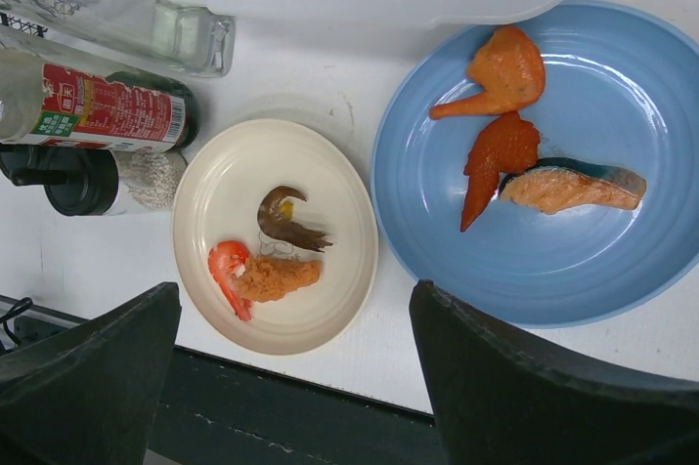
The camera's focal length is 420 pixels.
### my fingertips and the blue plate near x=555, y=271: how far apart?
It's 21 cm.

